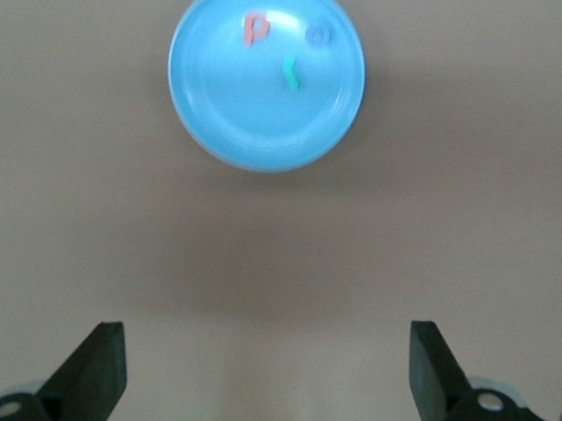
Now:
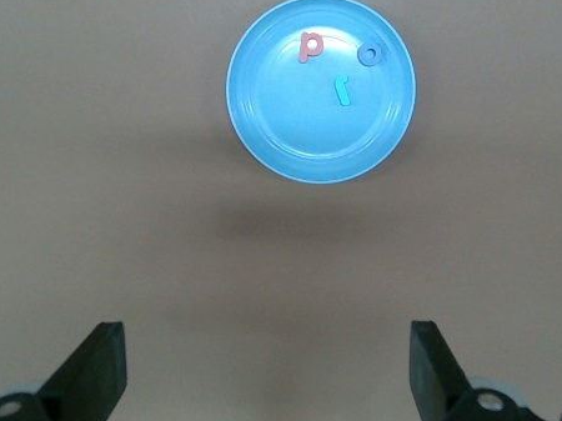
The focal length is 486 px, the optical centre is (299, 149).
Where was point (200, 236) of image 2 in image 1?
[155, 223]
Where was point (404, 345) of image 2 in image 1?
[364, 325]
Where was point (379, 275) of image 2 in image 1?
[337, 259]
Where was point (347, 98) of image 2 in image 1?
[296, 81]
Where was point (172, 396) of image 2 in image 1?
[140, 375]
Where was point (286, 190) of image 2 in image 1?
[239, 176]
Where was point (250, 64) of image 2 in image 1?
[193, 49]
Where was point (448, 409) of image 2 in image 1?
on the gripper
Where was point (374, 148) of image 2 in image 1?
[325, 133]
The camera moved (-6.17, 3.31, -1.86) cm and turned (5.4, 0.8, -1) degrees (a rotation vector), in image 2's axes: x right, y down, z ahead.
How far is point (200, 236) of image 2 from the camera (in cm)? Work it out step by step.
Match in image 1: (155, 223)
Lens distortion: small
Corrected for the turn = (155, 223) rotated by (-5.4, -0.8, 1) degrees = (143, 268)
Disparity in x = 143 - 200 = -57 px
Pixels from centre = 143 - 299 = -156 px
Depth = (focal length × move right - pixels from centre × move ahead) / disparity = (486 × (-6.17) - (-156) × (-1.86)) / (-57) = (-2998.62 - 290.16) / (-57) = -3288.78 / (-57) = 57.7 cm
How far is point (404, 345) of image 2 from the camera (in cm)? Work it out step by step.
Match in image 1: (364, 325)
Lens distortion: small
Corrected for the turn = (364, 325) rotated by (-5.4, -0.8, 1) degrees = (356, 380)
Disparity in x = 356 - 404 = -48 px
Pixels from centre = 356 - 299 = 57 px
Depth = (focal length × move right - pixels from centre × move ahead) / disparity = (486 × (-6.17) - 57 × (-1.86)) / (-48) = (-2998.62 - (-106.02)) / (-48) = -2892.6 / (-48) = 60.3 cm
